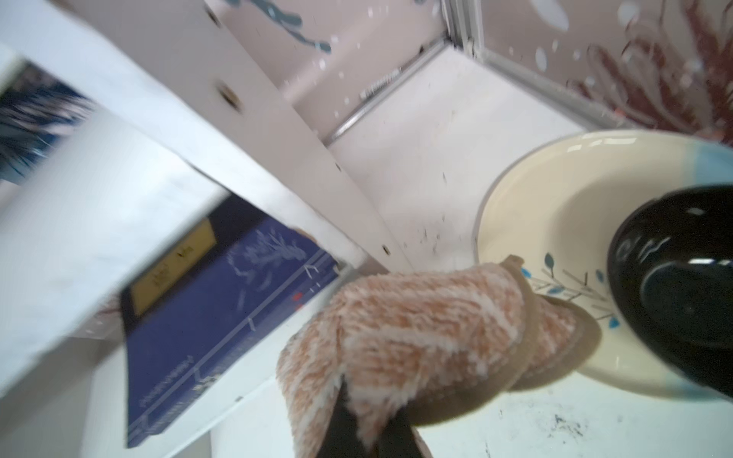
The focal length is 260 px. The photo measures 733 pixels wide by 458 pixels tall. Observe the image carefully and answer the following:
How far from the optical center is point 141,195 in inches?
4.28

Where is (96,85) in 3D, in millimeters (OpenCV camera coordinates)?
(-65, -32, 62)

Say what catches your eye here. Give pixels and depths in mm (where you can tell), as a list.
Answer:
- cloth [415, 324]
- cream plate [554, 189]: 261 mm
- black bowl [675, 284]

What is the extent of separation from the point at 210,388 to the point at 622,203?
368 mm

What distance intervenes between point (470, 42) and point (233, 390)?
55.5 centimetres

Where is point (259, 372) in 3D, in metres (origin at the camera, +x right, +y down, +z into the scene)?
(-0.070, 0.088, 0.168)

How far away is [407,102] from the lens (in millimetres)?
420

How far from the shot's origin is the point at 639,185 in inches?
9.17

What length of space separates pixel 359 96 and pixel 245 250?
399 millimetres

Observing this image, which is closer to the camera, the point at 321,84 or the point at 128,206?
the point at 128,206

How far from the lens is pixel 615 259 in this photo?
174 mm

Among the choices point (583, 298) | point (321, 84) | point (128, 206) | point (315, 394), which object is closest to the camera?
point (315, 394)

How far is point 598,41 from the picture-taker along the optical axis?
0.916 feet

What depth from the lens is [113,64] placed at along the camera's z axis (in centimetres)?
6.1

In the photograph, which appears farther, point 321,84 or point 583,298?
point 321,84

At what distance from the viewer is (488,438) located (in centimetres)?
21.1

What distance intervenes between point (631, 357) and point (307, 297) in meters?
0.241

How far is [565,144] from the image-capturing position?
0.873 feet
